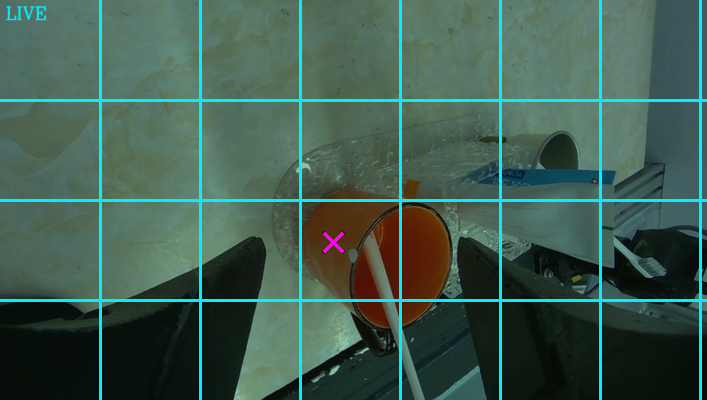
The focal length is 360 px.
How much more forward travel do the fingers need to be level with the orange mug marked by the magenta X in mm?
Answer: 52
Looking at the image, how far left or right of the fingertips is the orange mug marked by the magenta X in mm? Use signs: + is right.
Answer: -17
